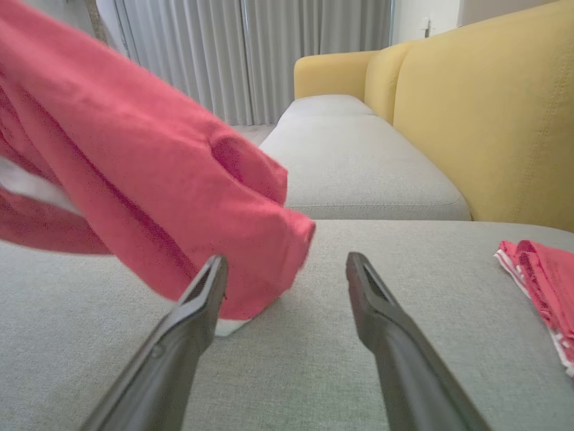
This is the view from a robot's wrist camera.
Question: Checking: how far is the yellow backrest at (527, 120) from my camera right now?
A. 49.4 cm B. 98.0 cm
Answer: A

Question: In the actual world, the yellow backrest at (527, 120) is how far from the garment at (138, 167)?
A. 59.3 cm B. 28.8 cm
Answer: A

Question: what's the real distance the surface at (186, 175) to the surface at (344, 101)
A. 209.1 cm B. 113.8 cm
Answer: A

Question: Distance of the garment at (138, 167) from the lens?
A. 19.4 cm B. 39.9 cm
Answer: A

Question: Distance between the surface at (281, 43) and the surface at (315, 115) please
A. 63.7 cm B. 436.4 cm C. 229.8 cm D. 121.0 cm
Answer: C

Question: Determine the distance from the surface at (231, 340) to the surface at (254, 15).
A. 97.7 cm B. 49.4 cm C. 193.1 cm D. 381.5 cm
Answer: D

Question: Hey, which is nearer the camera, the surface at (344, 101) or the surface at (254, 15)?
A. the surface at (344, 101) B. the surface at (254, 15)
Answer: A

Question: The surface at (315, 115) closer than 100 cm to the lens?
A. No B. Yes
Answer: A

